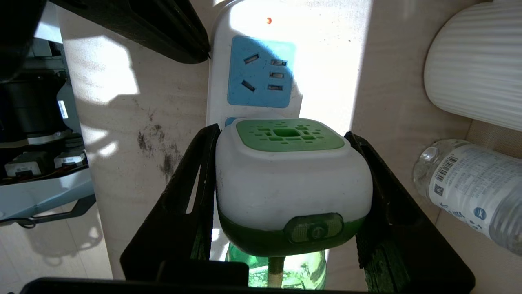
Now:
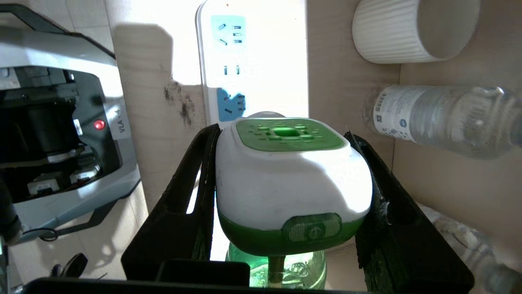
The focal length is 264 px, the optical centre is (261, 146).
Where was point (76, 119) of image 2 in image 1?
[61, 101]
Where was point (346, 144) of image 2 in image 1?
on the gripper
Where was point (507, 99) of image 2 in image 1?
out of view
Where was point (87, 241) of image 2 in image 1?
[74, 222]
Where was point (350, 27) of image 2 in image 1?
[422, 58]
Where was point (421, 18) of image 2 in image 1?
out of view
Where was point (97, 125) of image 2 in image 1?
hidden
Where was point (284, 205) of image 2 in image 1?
moved
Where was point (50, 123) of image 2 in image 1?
[32, 101]
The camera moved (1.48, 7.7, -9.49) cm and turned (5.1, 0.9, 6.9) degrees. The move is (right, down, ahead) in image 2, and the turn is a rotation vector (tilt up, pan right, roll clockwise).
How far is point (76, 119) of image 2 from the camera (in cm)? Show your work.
Match in image 1: (61, 101)
Lens distortion: small
Without the rotation = (61, 101) rotated by (-5.1, -0.9, -6.9) degrees = (53, 149)
Parallax in y = 149 - 119 = 30 px
Pixels from centre = 149 - 146 = 3 px
Depth = (focal length * move down - pixels from centre * move ahead) / parallax = (264 * 7.7 - 3 * (-9.49)) / 30 = (2032.8 - (-28.47)) / 30 = 2061.27 / 30 = 68.7 cm
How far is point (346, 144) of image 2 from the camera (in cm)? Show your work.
Match in image 1: it moves with the camera, so can't triangulate
Depth by eye ≈ 8.9 cm
